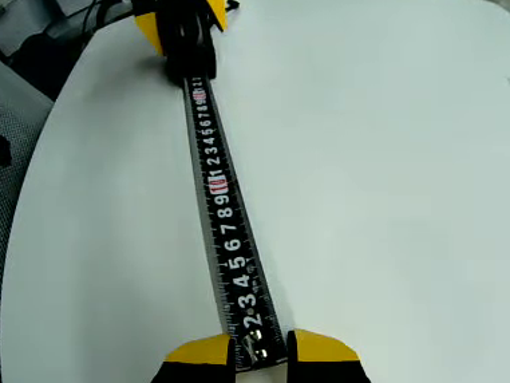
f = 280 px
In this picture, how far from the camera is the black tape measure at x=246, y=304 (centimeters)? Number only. 12.5
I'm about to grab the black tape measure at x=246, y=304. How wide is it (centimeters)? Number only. 2.4
